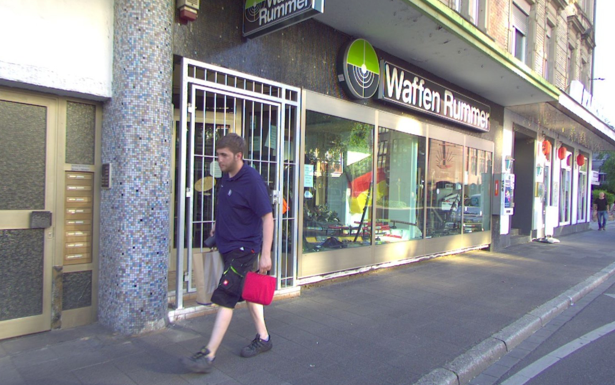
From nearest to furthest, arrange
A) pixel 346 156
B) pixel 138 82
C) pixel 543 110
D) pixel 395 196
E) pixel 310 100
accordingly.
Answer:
pixel 138 82 < pixel 310 100 < pixel 346 156 < pixel 395 196 < pixel 543 110

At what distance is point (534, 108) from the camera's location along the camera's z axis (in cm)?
1179

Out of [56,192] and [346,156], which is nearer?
[56,192]

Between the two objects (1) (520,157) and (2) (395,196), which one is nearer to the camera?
(2) (395,196)

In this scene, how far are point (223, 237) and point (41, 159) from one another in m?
1.91

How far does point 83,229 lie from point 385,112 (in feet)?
16.2

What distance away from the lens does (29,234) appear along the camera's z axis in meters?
3.65

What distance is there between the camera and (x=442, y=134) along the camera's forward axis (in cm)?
856

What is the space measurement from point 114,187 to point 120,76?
3.36ft

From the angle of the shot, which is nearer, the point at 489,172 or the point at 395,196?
the point at 395,196

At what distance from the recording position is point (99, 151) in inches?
163

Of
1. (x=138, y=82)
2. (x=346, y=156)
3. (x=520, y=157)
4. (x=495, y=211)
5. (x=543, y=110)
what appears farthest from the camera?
(x=520, y=157)

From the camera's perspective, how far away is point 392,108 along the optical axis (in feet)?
23.8

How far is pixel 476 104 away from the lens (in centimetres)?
934

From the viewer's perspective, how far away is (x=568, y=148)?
1632 cm

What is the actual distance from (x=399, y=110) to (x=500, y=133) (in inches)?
197

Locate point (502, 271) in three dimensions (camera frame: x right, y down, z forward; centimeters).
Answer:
(358, 140, 790)

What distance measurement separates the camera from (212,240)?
3576 mm

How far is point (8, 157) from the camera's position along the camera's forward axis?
3536 mm

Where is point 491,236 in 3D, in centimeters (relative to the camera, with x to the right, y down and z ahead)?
(456, 105, 1064)

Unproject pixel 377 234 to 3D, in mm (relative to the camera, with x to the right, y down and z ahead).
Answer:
(1295, 757, 7812)

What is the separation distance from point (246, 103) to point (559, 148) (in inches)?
545

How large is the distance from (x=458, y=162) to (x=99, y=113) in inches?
375
